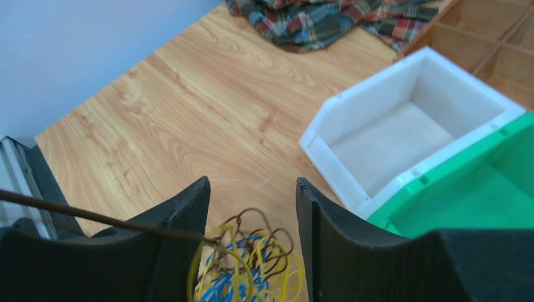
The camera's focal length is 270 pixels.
1. In order to align with the white bin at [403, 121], should the arm translate left or right?
right
2. How far must you still advance to be level with the white bin? [inches] A rough figure will do. Write numbers in words.
seven inches
